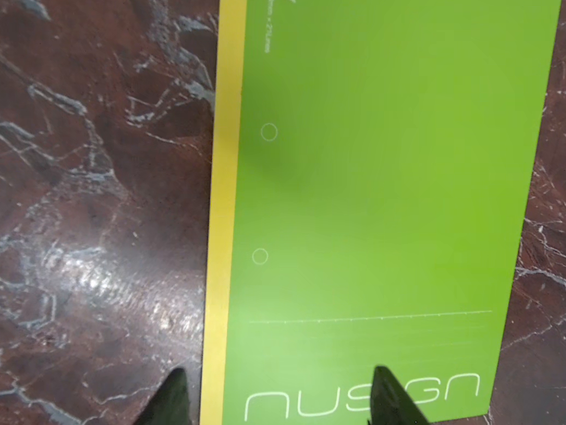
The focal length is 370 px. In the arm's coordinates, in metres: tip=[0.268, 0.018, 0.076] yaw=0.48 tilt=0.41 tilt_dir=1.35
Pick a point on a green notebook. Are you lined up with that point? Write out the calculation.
Green notebook: pixel (379, 132)
Spot straight below the gripper: (238, 279)
Gap right in the picture ≈ 0.062 m
Gap up in the picture ≈ 0.057 m
Picture right, in the arm's axes = (cos(yaw), sin(yaw)) = (cos(0.48), sin(0.48)) = (0.887, 0.462)
Picture up, in the arm's axes = (-sin(yaw), cos(yaw)) = (-0.462, 0.887)
Move = gap right * picture right + gap up * picture up = 0.062 * (0.887, 0.462) + 0.057 * (-0.462, 0.887) = (0.029, 0.079) m
Goal = tip + move = (0.268, 0.018) + (0.029, 0.079) = (0.297, 0.097) m
Length of the move = sqrt(0.029^2 + 0.079^2) = 0.084 m
Lined up (within 0.02 m)? 0.084 >= 0.02, so no
